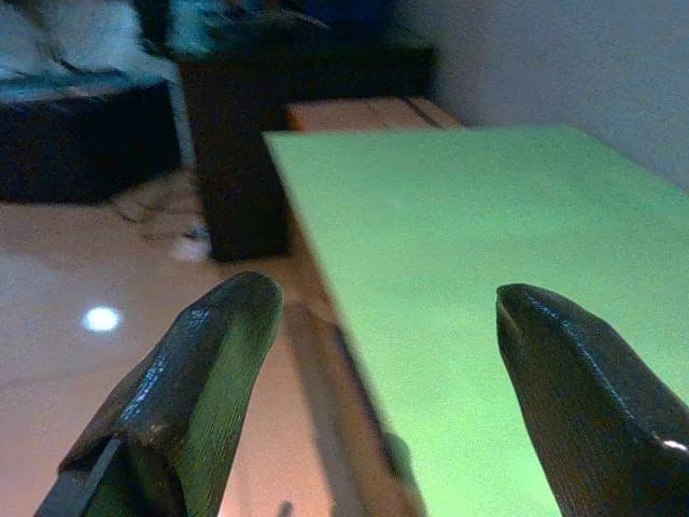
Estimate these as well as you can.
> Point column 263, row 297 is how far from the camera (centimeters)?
9.4
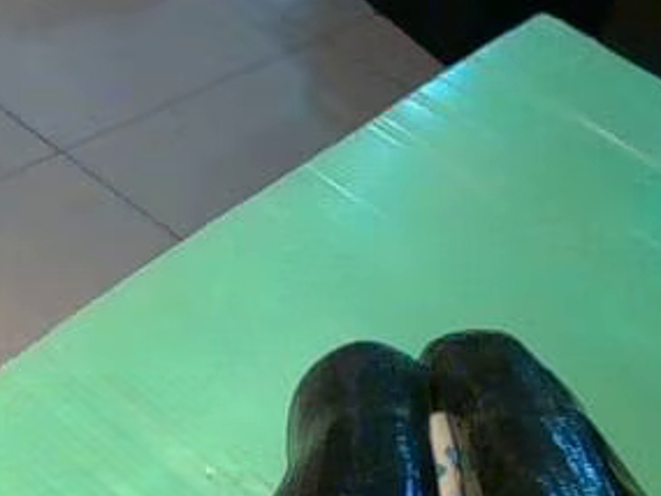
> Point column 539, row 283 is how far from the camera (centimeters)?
31.9
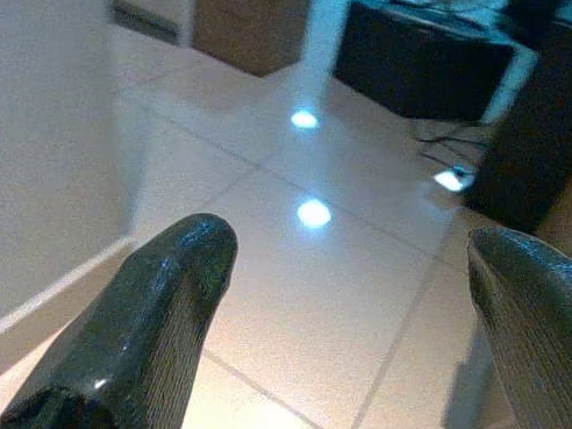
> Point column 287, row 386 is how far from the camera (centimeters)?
82.2
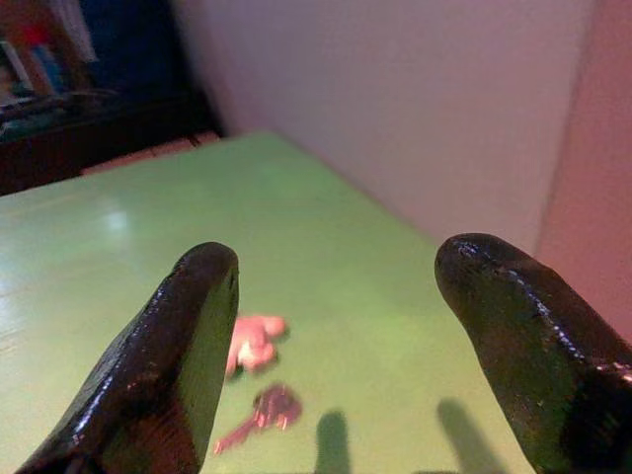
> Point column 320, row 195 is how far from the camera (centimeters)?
45.9
